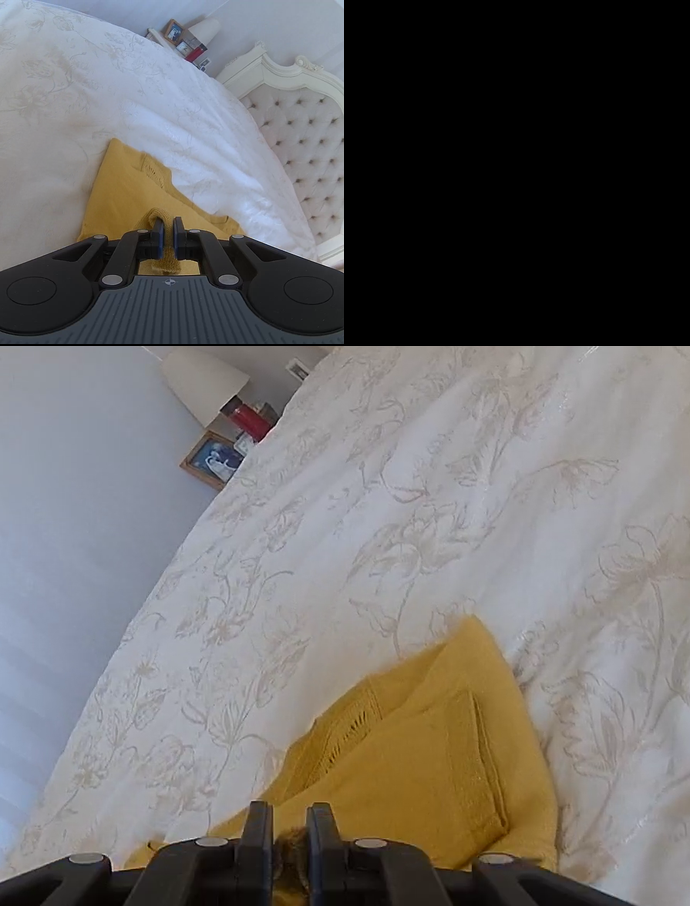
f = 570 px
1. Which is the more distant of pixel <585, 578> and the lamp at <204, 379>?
The lamp at <204, 379>.
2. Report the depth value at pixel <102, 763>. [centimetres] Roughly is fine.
65 cm.
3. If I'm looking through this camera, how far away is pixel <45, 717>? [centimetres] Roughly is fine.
135 cm.
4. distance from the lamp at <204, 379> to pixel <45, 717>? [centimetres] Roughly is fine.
102 cm.
